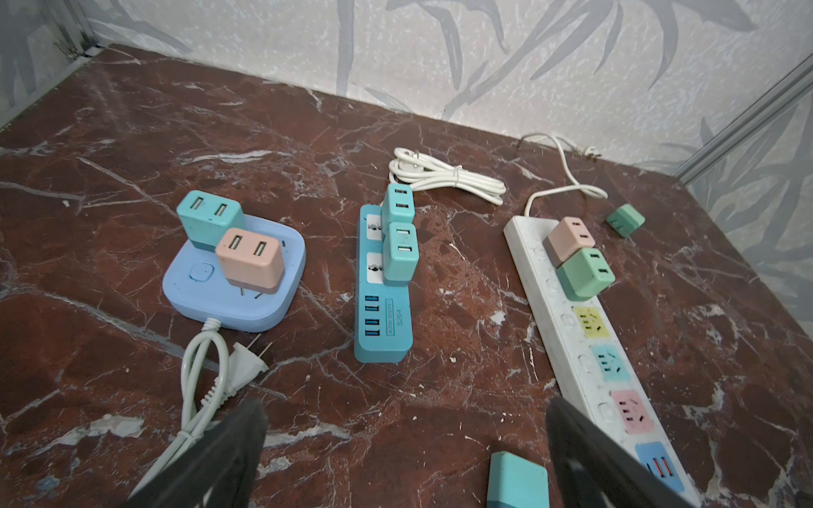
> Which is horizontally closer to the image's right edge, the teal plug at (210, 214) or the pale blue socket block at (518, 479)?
The pale blue socket block
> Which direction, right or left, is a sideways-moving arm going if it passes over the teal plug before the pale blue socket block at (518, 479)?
Right
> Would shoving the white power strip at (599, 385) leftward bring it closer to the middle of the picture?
Yes
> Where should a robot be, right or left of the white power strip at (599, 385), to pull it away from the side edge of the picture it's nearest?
Left
